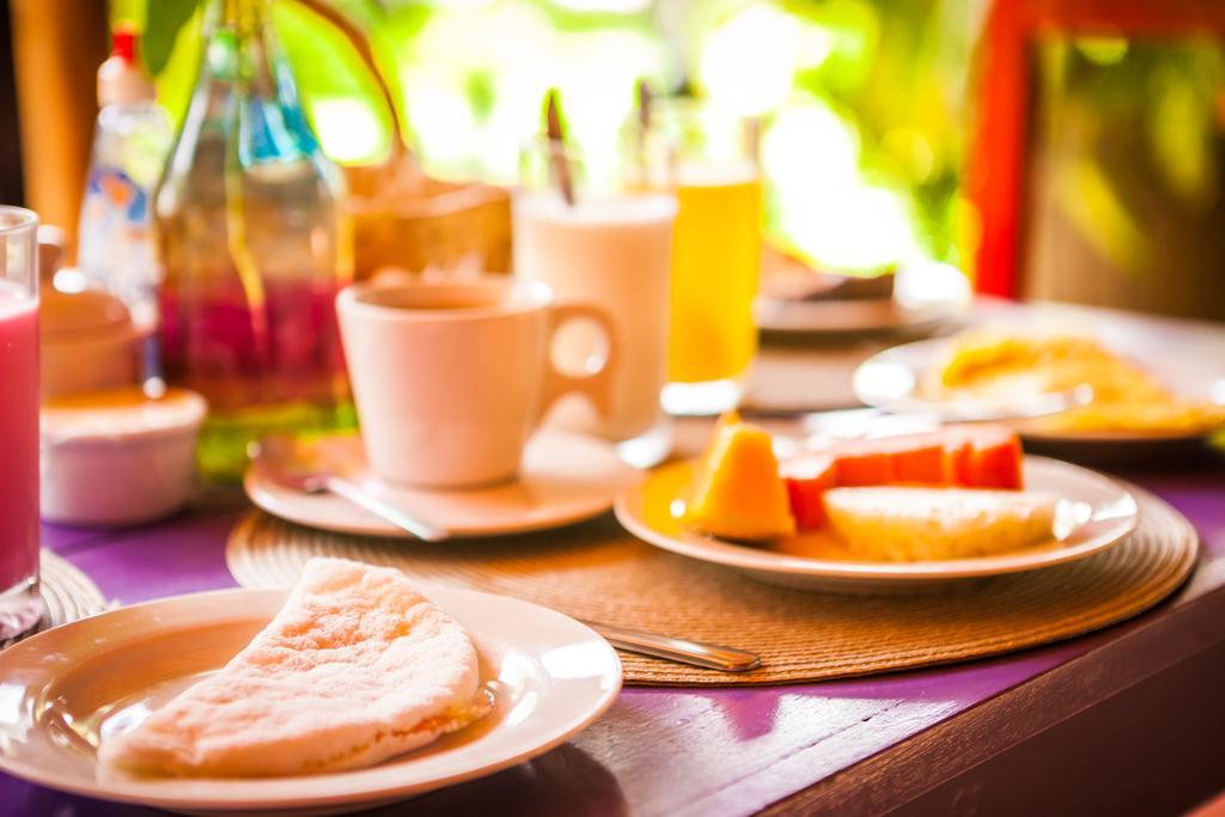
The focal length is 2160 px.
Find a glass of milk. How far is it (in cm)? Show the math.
Pixel: (610, 279)
Edge pixels: (568, 147), (647, 465)
Size in pixels = √((647 − 568)² + (465 − 147)²) = 328 px
Real size ≈ 15.5 cm
Depth = focal length × real size ÷ size in pixels = 2160 × 15.5 ÷ 328 = 102.1 cm
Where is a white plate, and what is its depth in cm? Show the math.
Pixel: (1076, 538)
Edge pixels: (634, 534), (1134, 526)
Size in pixels = √((1134 − 634)² + (534 − 526)²) = 500 px
Real size ≈ 18.9 cm
Depth = focal length × real size ÷ size in pixels = 2160 × 18.9 ÷ 500 = 81.6 cm
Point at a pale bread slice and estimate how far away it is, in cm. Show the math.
Pixel: (318, 687)
Edge pixels: (105, 764), (465, 632)
Size in pixels = √((465 − 105)² + (764 − 632)²) = 383 px
Real size ≈ 11.6 cm
Depth = focal length × real size ÷ size in pixels = 2160 × 11.6 ÷ 383 = 65.4 cm
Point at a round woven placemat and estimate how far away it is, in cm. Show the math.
Pixel: (755, 605)
Edge pixels: (233, 568), (1181, 583)
Size in pixels = √((1181 − 233)² + (583 − 568)²) = 948 px
Real size ≈ 35.9 cm
Depth = focal length × real size ÷ size in pixels = 2160 × 35.9 ÷ 948 = 81.8 cm
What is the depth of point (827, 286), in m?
1.296
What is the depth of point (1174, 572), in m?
0.834
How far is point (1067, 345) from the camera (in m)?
1.086
